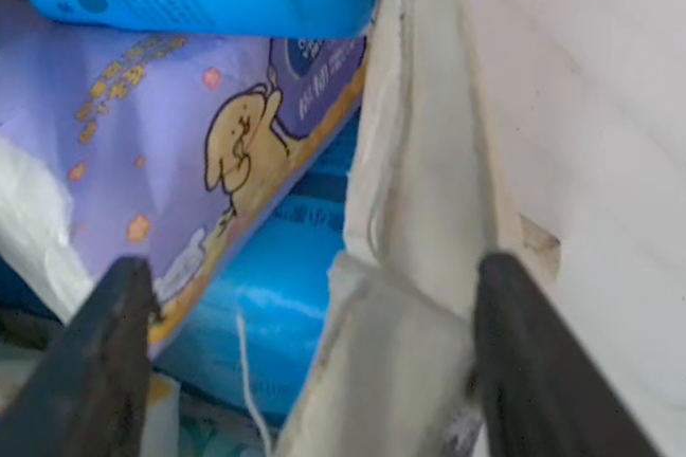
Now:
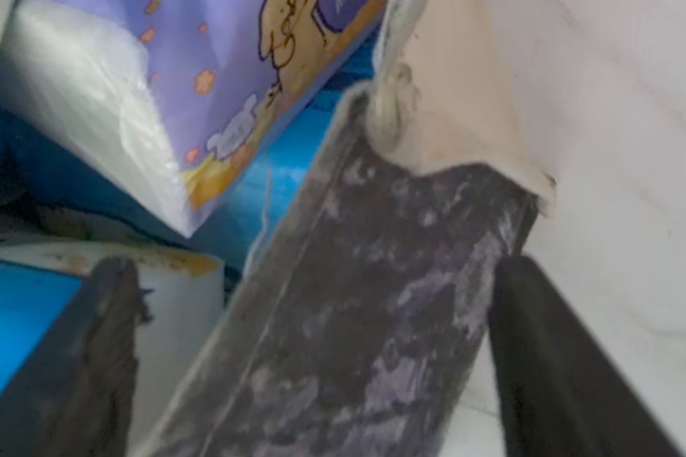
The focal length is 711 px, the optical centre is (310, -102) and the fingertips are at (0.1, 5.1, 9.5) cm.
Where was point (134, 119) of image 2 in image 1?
[60, 270]
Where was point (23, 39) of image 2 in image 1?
out of view
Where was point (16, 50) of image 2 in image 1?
out of view
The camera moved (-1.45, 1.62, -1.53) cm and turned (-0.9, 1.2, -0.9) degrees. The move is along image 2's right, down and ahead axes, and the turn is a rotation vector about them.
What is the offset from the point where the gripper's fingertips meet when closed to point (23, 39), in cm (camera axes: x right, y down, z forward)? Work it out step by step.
Same point in image 1: out of view, so can't triangulate
Depth by eye ≈ 16.8 cm
Right of the camera ≈ -6.8 cm
Down from the camera ≈ 3.1 cm
Offset = (right, down, depth) - fingertips = (-6.8, 3.1, 16.8) - (0.1, 5.1, 9.5) = (-6.9, -2.0, 7.3) cm
If I closed now, would that point be between the fingertips? no
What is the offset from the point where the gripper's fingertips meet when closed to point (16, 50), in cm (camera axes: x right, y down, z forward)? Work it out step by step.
Same point in image 1: out of view, so can't triangulate
Depth by eye ≈ 17.1 cm
Right of the camera ≈ -7.1 cm
Down from the camera ≈ 3.4 cm
Offset = (right, down, depth) - fingertips = (-7.1, 3.4, 17.1) - (0.1, 5.1, 9.5) = (-7.2, -1.7, 7.6) cm
If I closed now, would that point be between the fingertips? no
